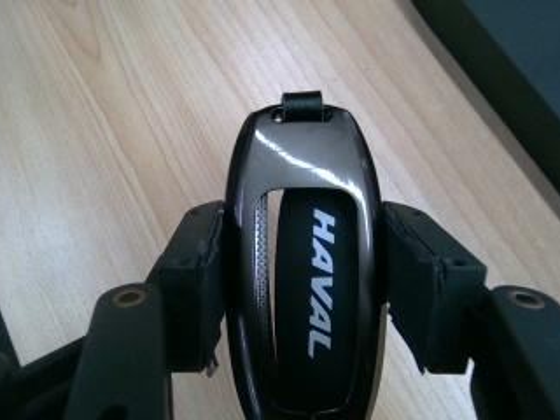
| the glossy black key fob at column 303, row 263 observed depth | 8.3 cm |
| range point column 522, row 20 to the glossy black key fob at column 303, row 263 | 20.6 cm |
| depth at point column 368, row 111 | 19.7 cm |
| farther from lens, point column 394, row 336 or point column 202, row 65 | point column 202, row 65 |
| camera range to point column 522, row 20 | 20.4 cm |
